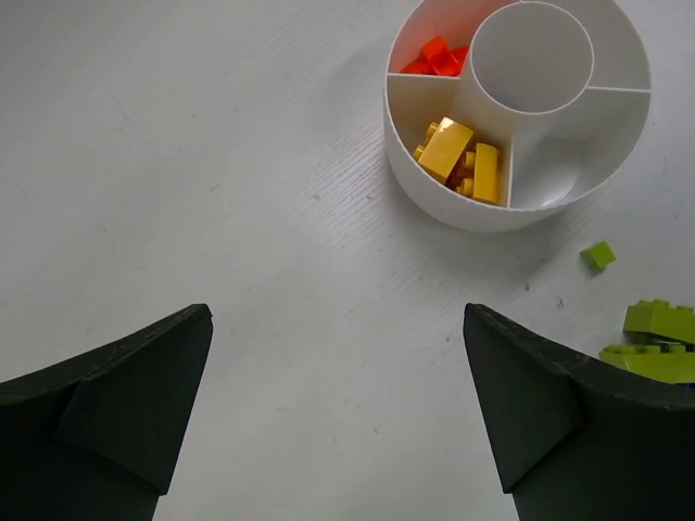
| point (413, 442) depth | 307 mm |
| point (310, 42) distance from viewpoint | 348 mm |
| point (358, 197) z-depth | 331 mm |
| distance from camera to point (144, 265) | 335 mm |
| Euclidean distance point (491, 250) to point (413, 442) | 153 mm |
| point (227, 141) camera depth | 343 mm |
